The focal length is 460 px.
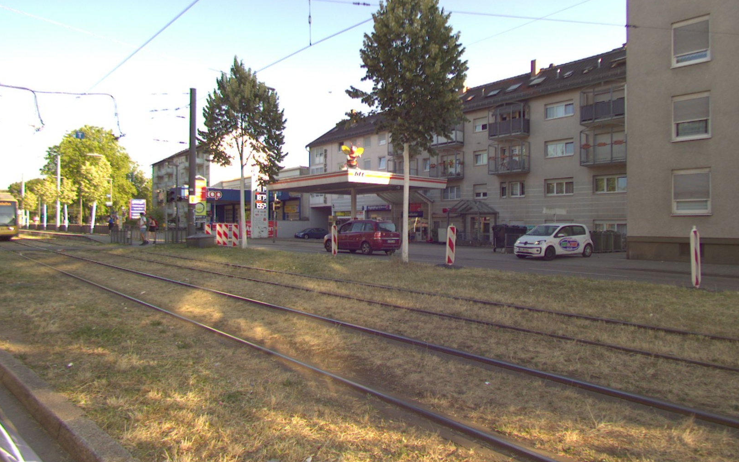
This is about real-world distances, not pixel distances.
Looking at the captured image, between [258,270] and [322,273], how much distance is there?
2194 millimetres

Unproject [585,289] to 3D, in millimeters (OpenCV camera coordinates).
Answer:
(4229, 1102, 8937)

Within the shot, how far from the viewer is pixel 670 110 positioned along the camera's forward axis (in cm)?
1699

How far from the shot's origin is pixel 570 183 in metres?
35.1

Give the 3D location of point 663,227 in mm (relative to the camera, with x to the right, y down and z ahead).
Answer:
(11140, -141, 17229)

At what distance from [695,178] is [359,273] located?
13.2m

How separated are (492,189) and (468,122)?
88.5ft

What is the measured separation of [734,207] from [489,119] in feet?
83.8

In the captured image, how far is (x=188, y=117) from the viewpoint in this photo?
24670 mm

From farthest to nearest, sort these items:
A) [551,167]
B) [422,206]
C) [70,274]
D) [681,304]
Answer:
[422,206] → [551,167] → [70,274] → [681,304]

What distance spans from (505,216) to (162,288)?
3275cm

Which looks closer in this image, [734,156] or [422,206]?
[734,156]

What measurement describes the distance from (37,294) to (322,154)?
166 feet

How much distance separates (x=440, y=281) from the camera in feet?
34.5

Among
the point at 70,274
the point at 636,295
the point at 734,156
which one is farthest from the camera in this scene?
the point at 734,156

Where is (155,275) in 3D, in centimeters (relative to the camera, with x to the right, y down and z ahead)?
(-582, 117, 1255)

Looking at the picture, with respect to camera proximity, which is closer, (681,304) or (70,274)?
(681,304)

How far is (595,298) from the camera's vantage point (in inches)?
322

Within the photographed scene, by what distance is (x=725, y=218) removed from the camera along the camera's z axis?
1586cm

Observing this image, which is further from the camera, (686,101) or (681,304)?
(686,101)

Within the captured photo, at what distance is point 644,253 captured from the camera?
17.8m

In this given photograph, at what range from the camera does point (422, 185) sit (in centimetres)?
3807

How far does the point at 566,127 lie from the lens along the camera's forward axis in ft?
114
